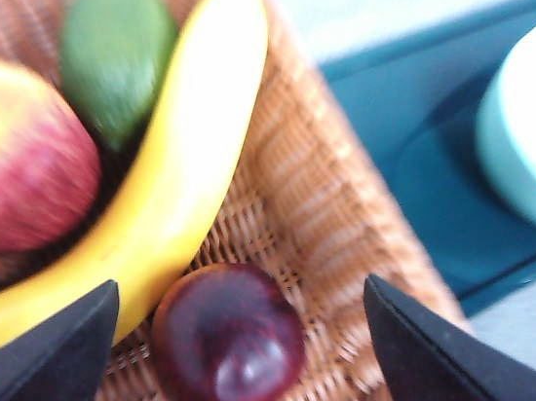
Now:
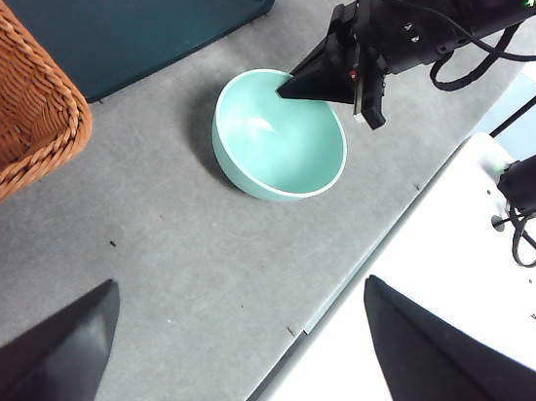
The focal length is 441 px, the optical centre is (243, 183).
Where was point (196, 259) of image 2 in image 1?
out of view
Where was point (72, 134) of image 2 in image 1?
out of view
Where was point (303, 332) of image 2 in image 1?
out of view
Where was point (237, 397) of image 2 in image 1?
out of view
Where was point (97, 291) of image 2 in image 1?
on the gripper
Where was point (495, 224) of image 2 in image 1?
out of view
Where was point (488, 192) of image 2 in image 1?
out of view
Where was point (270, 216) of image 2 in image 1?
out of view
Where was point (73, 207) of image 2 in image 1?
out of view
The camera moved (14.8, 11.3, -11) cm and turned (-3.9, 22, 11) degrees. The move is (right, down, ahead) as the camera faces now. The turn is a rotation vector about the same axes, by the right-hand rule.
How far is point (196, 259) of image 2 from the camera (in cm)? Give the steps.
Match in image 1: out of view, so can't triangulate
Depth by eye ≈ 35.5 cm
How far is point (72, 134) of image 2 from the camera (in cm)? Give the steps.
Match in image 1: out of view, so can't triangulate
Depth by eye ≈ 29.0 cm
